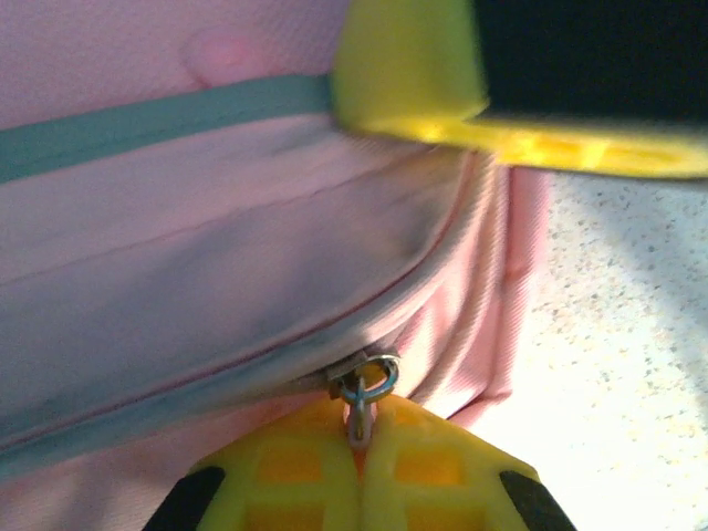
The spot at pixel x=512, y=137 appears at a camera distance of 6 cm.
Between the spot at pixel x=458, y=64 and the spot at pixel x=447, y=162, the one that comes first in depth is the spot at pixel x=458, y=64.
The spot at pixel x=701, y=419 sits 24 cm from the camera.
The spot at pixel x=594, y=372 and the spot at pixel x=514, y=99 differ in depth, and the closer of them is the spot at pixel x=514, y=99.
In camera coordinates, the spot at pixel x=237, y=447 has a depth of 7 cm.
